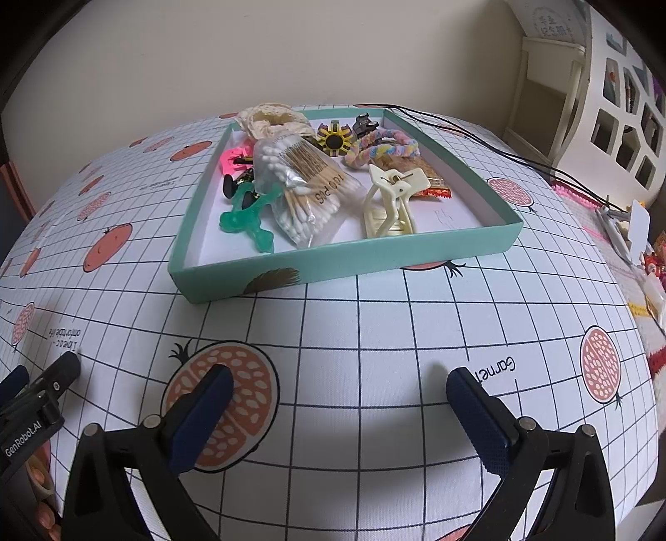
depth of the point at (284, 91)
Give it in inches. Just the number.
16.6

The point at (416, 319) or the point at (292, 127), farther from camera?
point at (292, 127)

Looking at this photo, what's the depth of the point at (356, 127)? Give it in inches. Just the number.
10.0

Depth comparison between the point at (291, 221) and the point at (419, 481): which is farther?
point at (291, 221)

What's the depth to the point at (374, 502)? Give it in inches. Just the number.
3.1

